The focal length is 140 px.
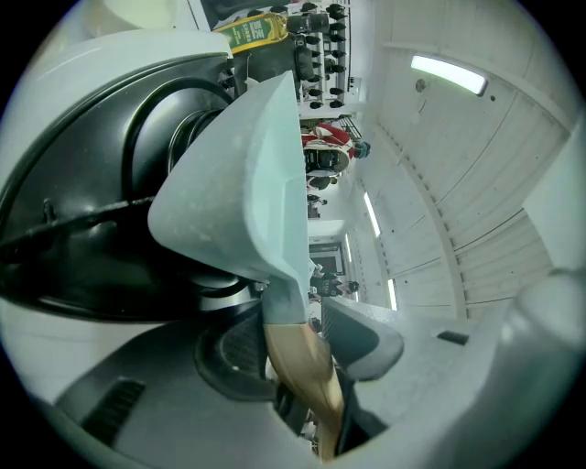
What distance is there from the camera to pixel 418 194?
1691mm

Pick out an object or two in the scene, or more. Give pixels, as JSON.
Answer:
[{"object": "handle", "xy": [301, 367]}, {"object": "pan", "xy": [248, 157]}]

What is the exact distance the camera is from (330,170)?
138.3 cm

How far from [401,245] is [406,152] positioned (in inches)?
73.31

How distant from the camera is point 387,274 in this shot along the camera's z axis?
10.065 feet

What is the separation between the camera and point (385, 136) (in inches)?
94.77

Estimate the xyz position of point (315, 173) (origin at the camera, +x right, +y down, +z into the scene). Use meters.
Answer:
(0.223, -0.643, 1.442)

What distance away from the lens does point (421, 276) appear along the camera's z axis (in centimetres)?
188.5

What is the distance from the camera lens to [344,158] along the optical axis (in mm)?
1250

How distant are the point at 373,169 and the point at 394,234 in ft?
6.27

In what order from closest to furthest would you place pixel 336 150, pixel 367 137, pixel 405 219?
1. pixel 336 150
2. pixel 405 219
3. pixel 367 137

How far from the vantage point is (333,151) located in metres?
1.19

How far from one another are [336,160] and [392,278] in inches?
122.09

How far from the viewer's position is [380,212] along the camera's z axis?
3.33m

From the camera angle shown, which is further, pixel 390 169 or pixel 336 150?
pixel 390 169

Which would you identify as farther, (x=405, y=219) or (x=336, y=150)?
(x=405, y=219)

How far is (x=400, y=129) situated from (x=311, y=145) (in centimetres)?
236.8

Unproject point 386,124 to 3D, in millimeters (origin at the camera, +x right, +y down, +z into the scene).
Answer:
(2075, -2448, 2311)
